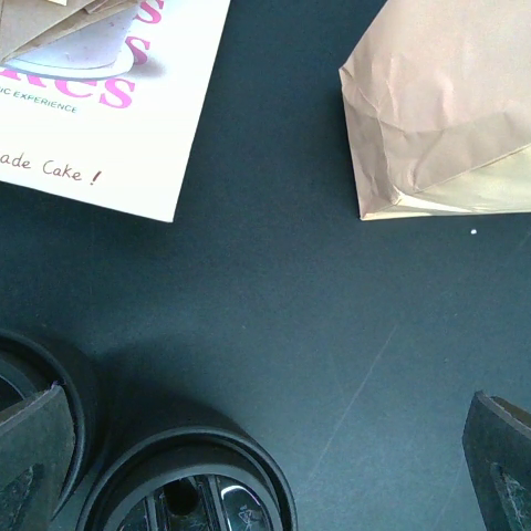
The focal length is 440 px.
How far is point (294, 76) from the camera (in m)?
0.308
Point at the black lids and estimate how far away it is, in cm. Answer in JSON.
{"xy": [189, 491], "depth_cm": 16.9}
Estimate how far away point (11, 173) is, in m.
0.225
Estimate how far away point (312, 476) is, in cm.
25.9
